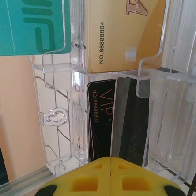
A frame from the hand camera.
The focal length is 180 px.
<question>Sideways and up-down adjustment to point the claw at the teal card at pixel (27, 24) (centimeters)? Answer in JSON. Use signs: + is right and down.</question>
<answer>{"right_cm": -5.8, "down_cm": -6.7}</answer>
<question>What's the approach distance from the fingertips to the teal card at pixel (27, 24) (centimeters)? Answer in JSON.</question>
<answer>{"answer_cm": 6.4}</answer>
